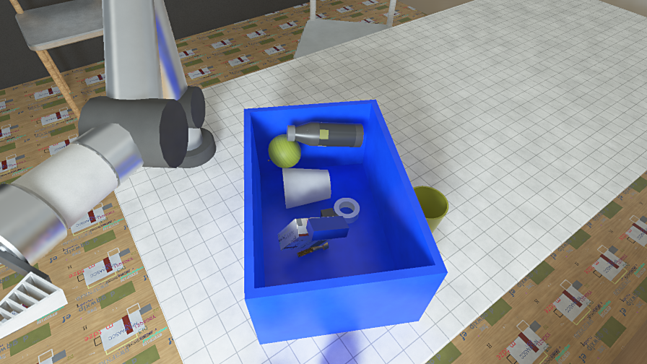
In terms of distance to the camera, which is greater: the block at [327, 227] or point [28, 352]? Answer in a sentence.
From the camera's viewpoint, the farther of the block at [327, 227] and point [28, 352] is point [28, 352].
Tell me the distance between the camera and the bolt at [312, 250]. (in centimetres) Answer in a sentence.
From where the picture was taken, the bolt at [312, 250] is about 65.4 cm away.
Depth estimate for the cup at [305, 185], please. (in centimetres) Answer in a sentence.
The cup at [305, 185] has a depth from the camera of 68.3 cm.
